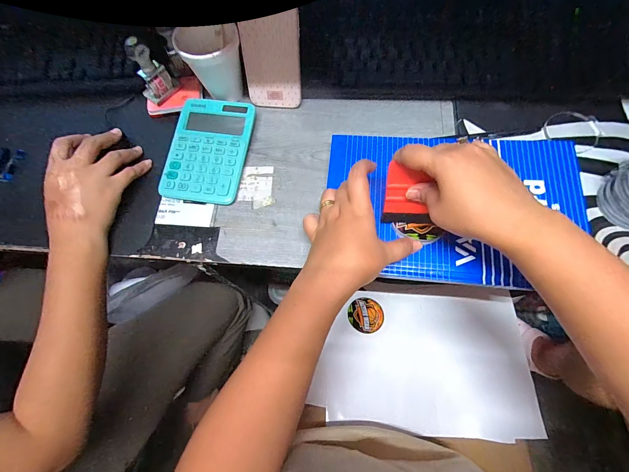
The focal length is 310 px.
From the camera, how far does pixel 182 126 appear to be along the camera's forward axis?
421 mm

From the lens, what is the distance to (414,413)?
0.446 m

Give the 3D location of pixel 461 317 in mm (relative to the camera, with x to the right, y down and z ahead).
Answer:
(228, 126, 475)

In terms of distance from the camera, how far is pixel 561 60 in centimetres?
42.0

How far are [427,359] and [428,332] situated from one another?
4.1cm

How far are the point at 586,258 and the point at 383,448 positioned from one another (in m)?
0.299

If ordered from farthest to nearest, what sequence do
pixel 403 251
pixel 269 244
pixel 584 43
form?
pixel 584 43 → pixel 269 244 → pixel 403 251

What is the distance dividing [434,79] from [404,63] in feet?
0.157

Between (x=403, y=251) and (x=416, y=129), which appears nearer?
(x=403, y=251)

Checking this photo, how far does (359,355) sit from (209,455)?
11.39 inches

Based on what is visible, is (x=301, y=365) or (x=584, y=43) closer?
(x=301, y=365)

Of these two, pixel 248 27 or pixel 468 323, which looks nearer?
pixel 248 27

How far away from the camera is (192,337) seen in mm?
648

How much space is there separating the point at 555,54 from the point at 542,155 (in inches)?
6.95

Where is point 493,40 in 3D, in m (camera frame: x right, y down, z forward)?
(0.244, -0.265, 0.417)

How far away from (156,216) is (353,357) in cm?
35.3

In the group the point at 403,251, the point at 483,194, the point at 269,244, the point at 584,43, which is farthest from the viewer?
the point at 584,43

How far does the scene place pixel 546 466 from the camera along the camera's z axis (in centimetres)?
78.9

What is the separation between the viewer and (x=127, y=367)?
20.79 inches

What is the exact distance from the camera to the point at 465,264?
32.9 cm

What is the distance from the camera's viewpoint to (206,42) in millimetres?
393

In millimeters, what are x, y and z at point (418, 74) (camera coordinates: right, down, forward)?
(146, -225, 428)

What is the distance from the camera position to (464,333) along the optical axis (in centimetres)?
46.7
